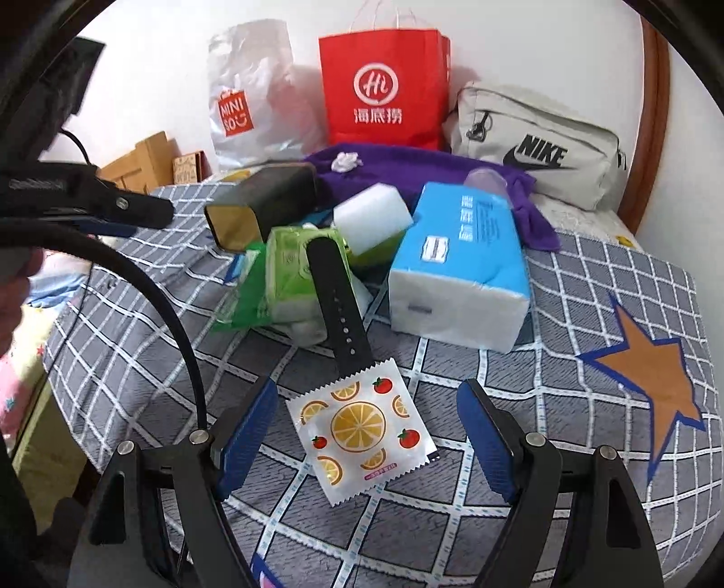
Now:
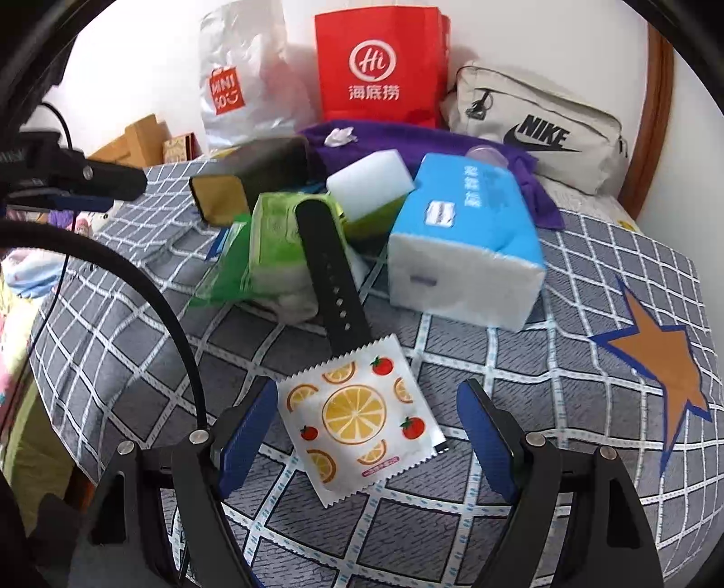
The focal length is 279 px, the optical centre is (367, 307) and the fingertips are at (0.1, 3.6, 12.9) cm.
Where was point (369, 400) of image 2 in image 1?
[371, 415]
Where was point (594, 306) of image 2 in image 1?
[584, 326]
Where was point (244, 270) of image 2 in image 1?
[260, 298]
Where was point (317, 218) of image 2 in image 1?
[326, 255]
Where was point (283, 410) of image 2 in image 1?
[297, 423]
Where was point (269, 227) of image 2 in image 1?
[283, 260]
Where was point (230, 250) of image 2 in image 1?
[247, 279]
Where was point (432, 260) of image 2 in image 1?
[427, 292]
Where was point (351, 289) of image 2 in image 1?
[356, 317]
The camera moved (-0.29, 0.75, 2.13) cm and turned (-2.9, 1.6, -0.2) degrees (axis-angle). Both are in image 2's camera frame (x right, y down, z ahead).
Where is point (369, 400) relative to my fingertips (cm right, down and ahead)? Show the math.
In image 1: (371, 415)
Lens distortion: small
Corrected for the turn = (371, 415) rotated by (2.9, -1.6, 0.2) degrees = (363, 399)
Parallax in x = 363 − 369 = -6 px, too small to triangulate
Depth ≈ 12.3 cm
Right of the camera ≈ 0.1 cm
Down from the camera ≈ 4.3 cm
Offset = (right, down, depth) − fingertips = (0.1, 4.3, 12.3) − (0.1, 3.6, 12.9) = (0.0, 0.7, -0.6) cm
Would the fingertips close on that exact spot? yes
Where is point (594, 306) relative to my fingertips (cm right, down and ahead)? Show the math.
In image 1: (584, 326)
Lens distortion: too large to triangulate
Depth ≈ 17.3 cm
Right of the camera ≈ 18.6 cm
Down from the camera ≈ -0.1 cm
Offset = (right, down, depth) − fingertips = (18.6, -0.1, 17.3) − (0.1, 3.6, 12.9) = (18.5, -3.7, 4.4) cm
Would the fingertips close on that exact spot? no
